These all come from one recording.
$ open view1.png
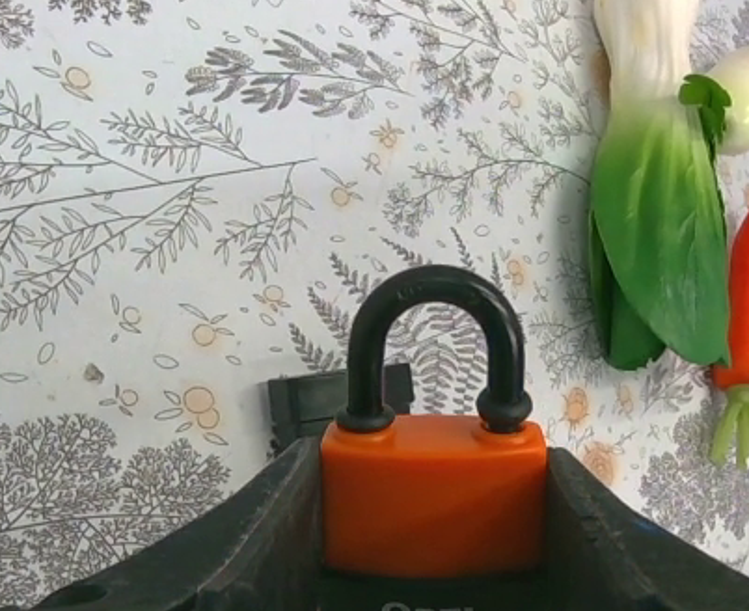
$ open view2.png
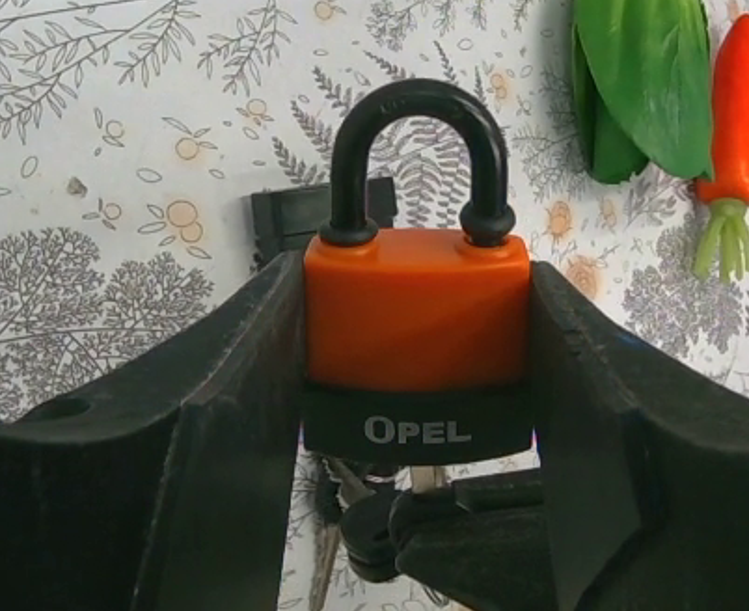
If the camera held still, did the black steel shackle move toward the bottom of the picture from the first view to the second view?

No.

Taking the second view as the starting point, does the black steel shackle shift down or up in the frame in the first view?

Down.

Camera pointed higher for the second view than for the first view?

No.

